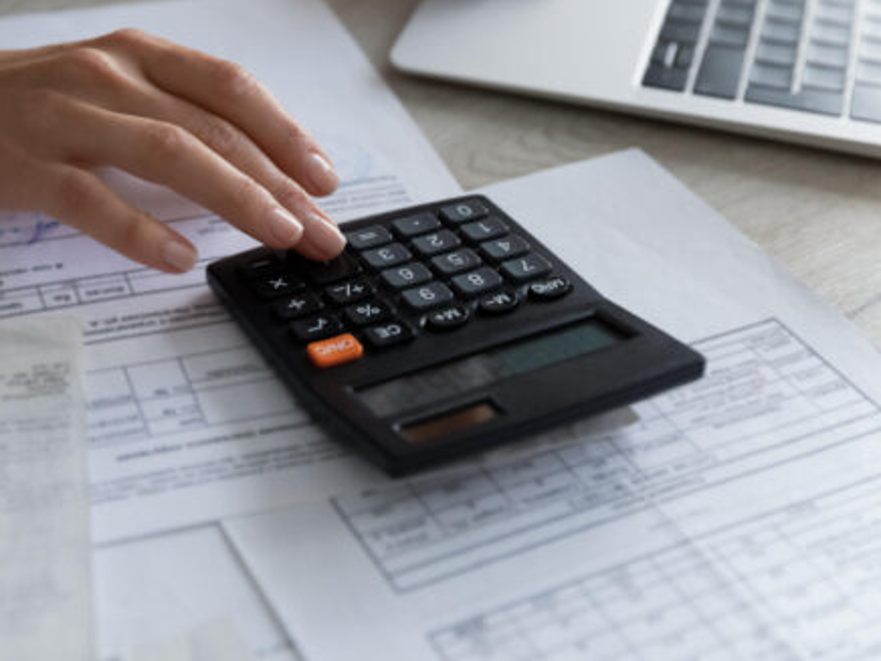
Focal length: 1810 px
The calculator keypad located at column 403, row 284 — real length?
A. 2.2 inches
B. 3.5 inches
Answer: B
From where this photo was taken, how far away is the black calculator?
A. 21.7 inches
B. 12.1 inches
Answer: A
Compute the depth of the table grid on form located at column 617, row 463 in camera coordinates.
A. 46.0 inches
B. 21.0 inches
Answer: B
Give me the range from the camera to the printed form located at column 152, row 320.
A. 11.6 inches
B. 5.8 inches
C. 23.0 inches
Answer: C
